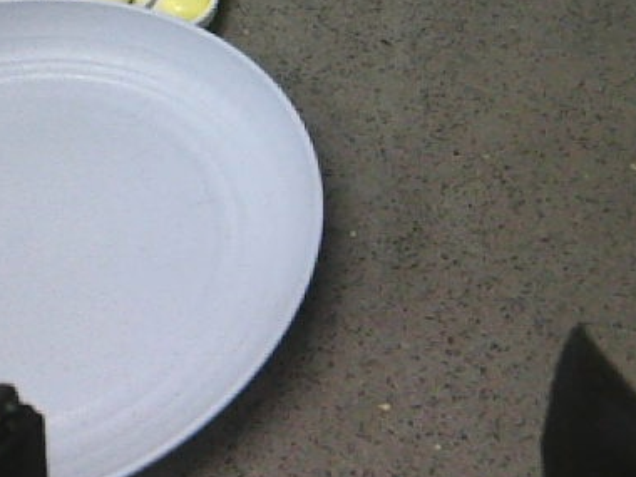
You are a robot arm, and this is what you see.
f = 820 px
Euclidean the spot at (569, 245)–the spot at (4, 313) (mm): 208
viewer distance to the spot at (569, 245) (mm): 317
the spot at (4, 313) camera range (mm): 286
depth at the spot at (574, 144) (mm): 348
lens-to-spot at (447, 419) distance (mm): 272
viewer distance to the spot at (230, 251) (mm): 301
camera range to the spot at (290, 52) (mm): 378
